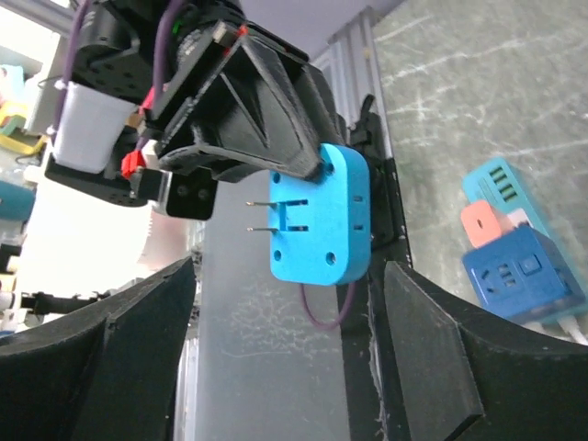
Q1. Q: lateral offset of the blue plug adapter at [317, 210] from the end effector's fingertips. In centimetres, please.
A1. right by 1.0cm

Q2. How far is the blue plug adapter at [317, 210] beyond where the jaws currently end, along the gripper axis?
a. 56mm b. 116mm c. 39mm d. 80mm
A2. c. 39mm

